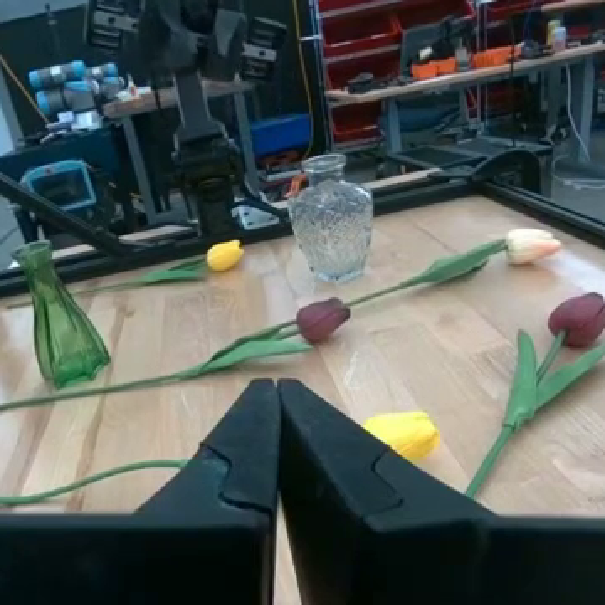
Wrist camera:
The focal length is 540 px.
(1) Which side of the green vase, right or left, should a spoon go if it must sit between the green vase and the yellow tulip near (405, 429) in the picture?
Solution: right
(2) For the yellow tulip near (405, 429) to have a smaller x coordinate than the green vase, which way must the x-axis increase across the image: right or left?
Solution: left
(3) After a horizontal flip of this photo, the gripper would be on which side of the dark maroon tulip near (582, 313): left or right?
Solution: right
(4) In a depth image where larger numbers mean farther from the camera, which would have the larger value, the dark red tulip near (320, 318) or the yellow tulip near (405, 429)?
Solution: the dark red tulip
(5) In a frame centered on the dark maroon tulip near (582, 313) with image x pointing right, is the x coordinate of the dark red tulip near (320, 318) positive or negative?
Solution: negative
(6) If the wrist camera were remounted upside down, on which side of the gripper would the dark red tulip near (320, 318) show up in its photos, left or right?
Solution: left
